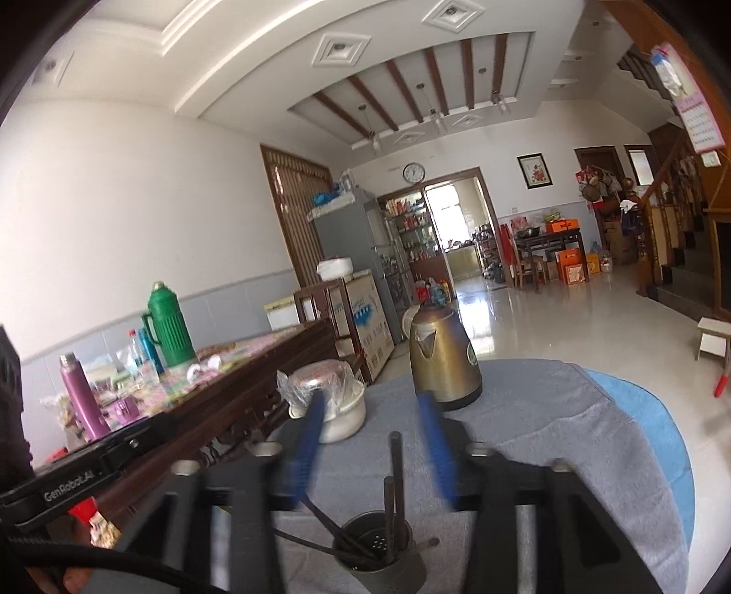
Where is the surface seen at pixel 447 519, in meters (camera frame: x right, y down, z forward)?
(0.104, 0.267, 0.301)

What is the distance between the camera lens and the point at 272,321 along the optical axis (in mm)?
1987

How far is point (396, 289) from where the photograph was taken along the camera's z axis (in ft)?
10.90

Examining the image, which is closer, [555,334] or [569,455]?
[569,455]

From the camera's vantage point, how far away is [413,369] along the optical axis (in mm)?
611

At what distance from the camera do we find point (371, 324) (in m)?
2.49

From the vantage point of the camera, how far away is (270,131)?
2.40 metres

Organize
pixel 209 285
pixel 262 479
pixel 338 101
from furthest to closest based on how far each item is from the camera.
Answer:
pixel 338 101, pixel 209 285, pixel 262 479

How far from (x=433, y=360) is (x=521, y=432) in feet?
0.75

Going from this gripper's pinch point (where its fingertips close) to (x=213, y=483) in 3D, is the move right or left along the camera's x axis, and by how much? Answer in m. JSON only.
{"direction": "left", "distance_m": 0.046}

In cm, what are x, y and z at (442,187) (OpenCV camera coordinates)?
(120.8, -225.3, 424.3)

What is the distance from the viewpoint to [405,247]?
4565 mm

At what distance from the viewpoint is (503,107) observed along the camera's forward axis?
6.923ft

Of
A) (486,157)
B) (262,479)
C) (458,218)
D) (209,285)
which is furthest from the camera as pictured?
(458,218)

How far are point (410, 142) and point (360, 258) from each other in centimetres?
243.3

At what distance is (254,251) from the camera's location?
217.0 centimetres

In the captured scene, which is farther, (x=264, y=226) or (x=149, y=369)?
(x=264, y=226)

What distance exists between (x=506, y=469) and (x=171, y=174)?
7.367ft

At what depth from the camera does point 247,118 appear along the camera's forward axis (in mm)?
1974

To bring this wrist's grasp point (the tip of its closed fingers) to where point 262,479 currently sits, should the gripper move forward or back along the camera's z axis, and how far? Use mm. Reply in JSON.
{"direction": "back", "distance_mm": 65}

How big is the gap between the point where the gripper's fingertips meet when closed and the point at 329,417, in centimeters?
44.5

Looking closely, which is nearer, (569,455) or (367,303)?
(569,455)

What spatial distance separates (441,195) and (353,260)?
236.2 cm

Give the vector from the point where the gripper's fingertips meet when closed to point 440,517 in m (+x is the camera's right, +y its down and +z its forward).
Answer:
(0.095, 0.231, 0.179)

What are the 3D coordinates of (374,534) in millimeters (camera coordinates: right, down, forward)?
(5, 228, 238)

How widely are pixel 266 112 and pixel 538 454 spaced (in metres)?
3.05

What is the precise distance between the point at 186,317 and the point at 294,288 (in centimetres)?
123.6
